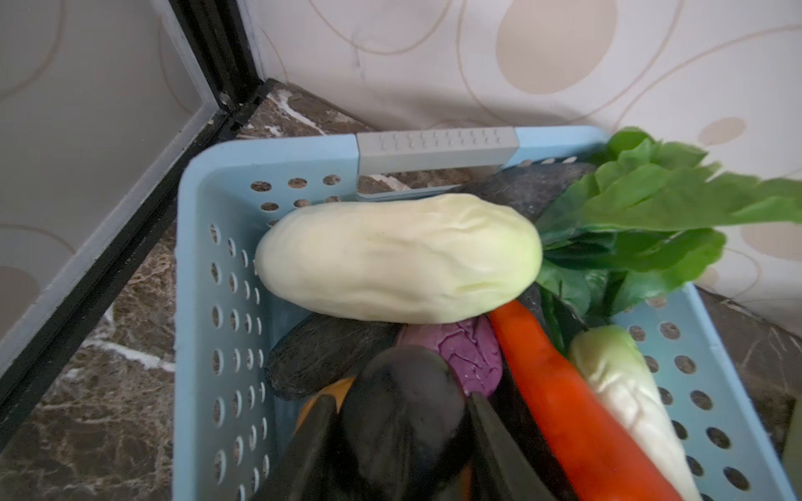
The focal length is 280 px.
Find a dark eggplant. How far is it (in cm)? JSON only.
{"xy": [405, 447], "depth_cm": 6.7}
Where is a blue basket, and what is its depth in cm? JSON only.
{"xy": [235, 425], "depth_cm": 10.2}
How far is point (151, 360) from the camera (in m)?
0.151
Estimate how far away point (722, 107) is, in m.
0.152
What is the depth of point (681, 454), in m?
0.122
